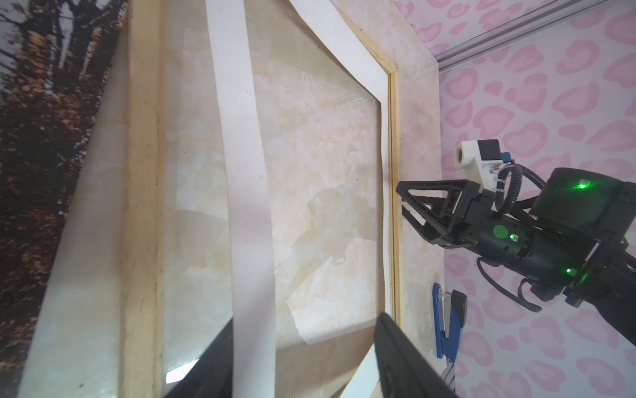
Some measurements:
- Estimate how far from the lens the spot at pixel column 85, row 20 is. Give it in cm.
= 12.4
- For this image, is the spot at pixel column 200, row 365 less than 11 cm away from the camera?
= Yes.
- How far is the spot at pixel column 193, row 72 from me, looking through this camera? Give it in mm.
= 163
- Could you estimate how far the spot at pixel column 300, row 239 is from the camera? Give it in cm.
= 22.9
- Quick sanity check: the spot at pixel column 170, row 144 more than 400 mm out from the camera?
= No.
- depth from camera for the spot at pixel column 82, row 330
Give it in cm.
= 12.0
